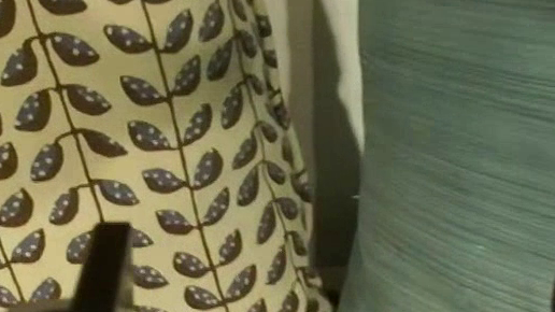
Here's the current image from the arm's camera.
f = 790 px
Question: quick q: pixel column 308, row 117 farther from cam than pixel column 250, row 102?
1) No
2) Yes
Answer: 2) Yes

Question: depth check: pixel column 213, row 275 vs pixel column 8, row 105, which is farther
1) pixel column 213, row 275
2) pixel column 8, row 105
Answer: 1) pixel column 213, row 275

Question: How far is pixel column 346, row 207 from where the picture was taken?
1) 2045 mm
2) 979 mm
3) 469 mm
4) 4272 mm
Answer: 3) 469 mm

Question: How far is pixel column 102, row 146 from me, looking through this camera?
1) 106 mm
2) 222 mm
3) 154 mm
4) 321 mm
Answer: 4) 321 mm

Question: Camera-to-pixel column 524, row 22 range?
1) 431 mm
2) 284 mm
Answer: 2) 284 mm

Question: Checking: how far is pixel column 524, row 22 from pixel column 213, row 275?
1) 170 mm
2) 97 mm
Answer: 1) 170 mm

